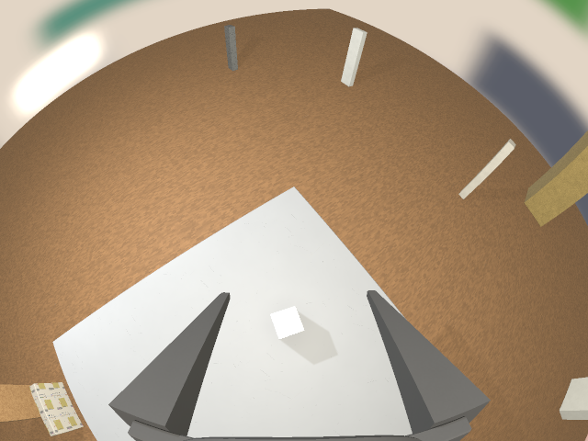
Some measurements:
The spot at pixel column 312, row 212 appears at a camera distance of 21in.
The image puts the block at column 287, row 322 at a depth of 15in.
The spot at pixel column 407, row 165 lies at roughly 67in from the camera.
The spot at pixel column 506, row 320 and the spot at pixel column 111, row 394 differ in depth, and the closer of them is the spot at pixel column 111, row 394.
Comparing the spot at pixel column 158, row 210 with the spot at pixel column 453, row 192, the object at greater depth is the spot at pixel column 453, row 192.
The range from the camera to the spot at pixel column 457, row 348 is 43in.
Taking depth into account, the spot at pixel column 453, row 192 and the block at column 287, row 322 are 73in apart.
